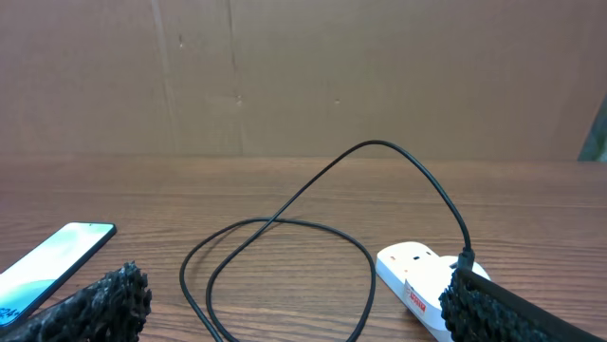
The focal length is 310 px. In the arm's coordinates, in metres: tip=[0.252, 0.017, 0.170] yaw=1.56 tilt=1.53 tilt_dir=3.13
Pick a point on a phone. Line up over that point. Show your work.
Phone: pixel (39, 274)
Spot straight below the gripper: below the picture
Error right in the picture: about -0.296 m
Error up in the picture: about 0.181 m
Picture right, in the arm's axes = (cos(yaw), sin(yaw)) = (cos(1.56), sin(1.56)) = (0.011, 1.000)
Picture up, in the arm's axes = (-sin(yaw), cos(yaw)) = (-1.000, 0.011)
Move = error right * picture right + error up * picture up = -0.296 * (0.011, 1.000) + 0.181 * (-1.000, 0.011) = (-0.184, -0.294) m
Target = tip + move = (0.252, 0.017) + (-0.184, -0.294) = (0.068, -0.277) m
Length of the move = sqrt((-0.184)^2 + (-0.294)^2) = 0.347 m
Lined up already (within 0.02 m)? 0.347 >= 0.02, so no
